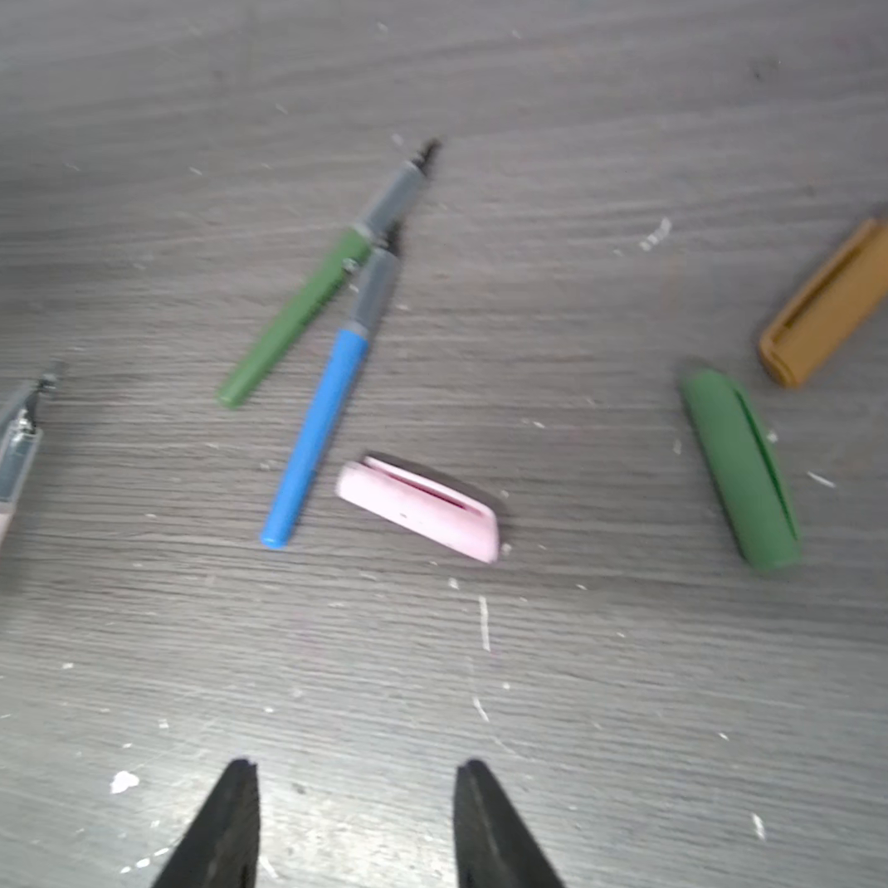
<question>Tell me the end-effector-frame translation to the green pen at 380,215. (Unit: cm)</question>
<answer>0.4 centimeters right, then 7.3 centimeters up, then 16.6 centimeters forward</answer>
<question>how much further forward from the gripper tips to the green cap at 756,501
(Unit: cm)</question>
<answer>8.2 centimeters</answer>
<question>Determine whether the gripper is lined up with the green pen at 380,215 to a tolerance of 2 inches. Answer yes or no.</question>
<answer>No</answer>
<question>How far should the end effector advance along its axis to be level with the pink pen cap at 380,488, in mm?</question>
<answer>111 millimeters</answer>
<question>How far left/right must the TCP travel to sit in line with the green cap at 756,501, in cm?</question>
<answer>11.5 centimeters right</answer>
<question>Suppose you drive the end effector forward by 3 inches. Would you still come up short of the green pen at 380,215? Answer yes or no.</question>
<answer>Yes</answer>
